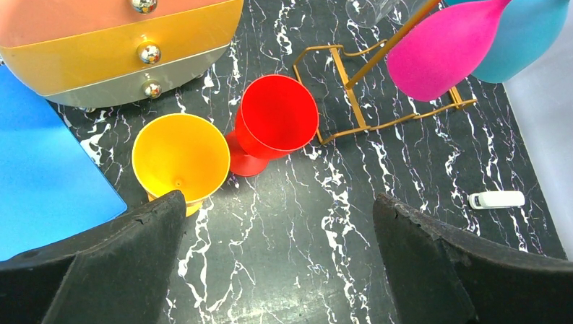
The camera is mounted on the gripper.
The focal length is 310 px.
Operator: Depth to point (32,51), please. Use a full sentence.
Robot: From the lens, point (32,51) is about 25.3cm away.
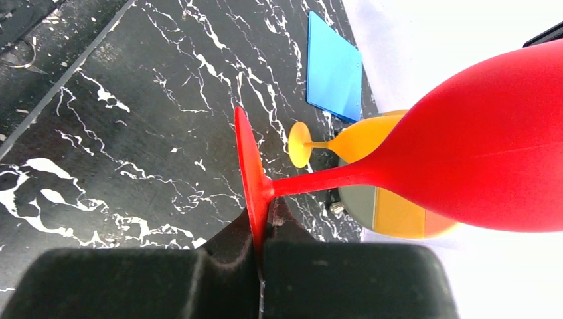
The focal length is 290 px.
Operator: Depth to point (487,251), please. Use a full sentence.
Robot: From the lens, point (487,251) is about 64.0cm away.
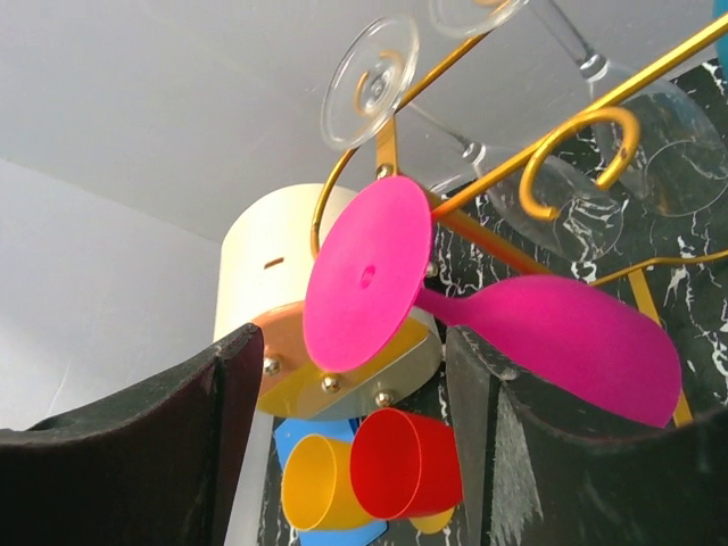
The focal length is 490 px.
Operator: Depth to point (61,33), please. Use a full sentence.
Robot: From the lens, point (61,33) is about 53.5cm away.
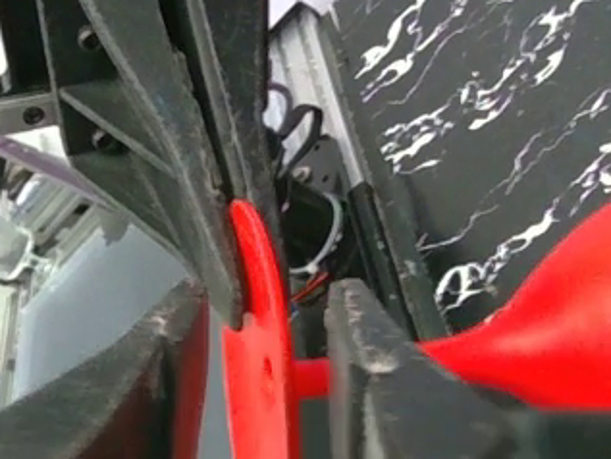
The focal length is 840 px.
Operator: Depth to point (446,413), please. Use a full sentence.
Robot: From the lens, point (446,413) is about 8.5cm away.
